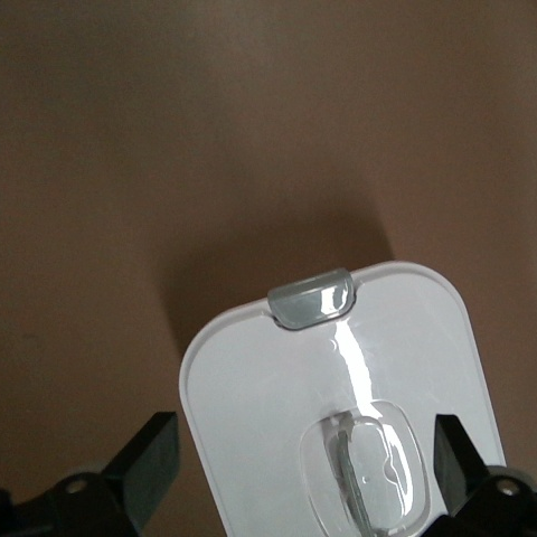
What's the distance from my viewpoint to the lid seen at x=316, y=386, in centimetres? 34.1 centimetres
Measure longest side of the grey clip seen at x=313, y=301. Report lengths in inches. 2.5 inches
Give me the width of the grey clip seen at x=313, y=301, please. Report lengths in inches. 1.4 inches
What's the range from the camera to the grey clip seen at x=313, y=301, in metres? 0.328 metres
